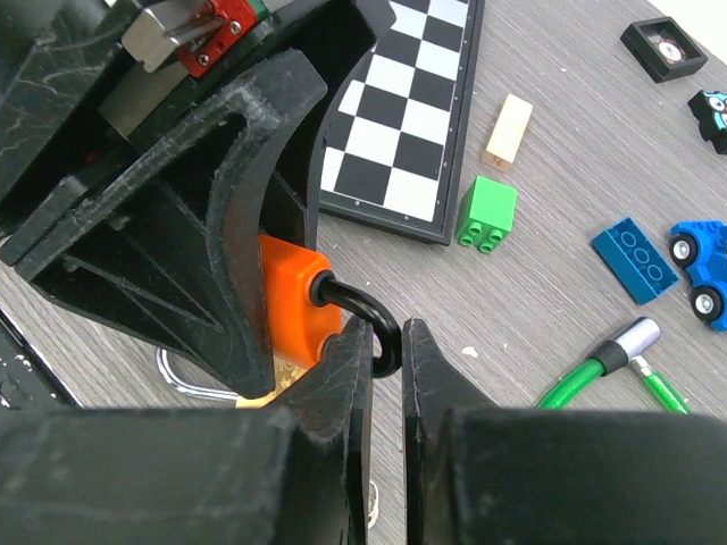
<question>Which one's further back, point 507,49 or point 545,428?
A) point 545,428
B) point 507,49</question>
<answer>B) point 507,49</answer>
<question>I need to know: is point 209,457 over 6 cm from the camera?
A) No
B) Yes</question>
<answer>A) No</answer>
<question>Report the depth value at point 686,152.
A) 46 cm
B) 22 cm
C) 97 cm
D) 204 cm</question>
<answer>A) 46 cm</answer>
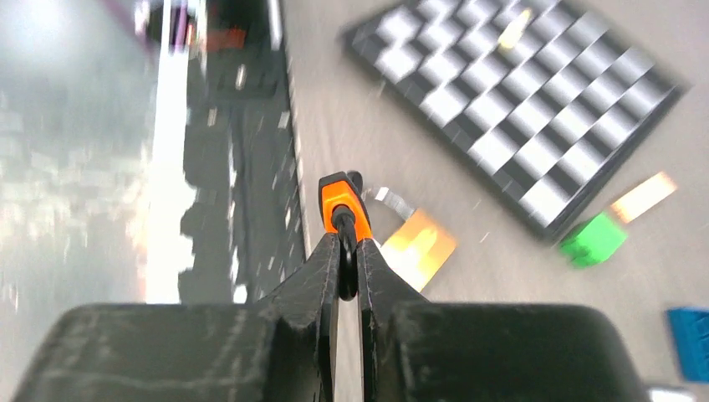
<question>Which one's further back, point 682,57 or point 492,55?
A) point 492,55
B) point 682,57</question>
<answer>B) point 682,57</answer>
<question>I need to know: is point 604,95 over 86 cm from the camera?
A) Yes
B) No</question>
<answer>B) No</answer>
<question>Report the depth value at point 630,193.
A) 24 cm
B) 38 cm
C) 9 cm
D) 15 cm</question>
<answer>B) 38 cm</answer>
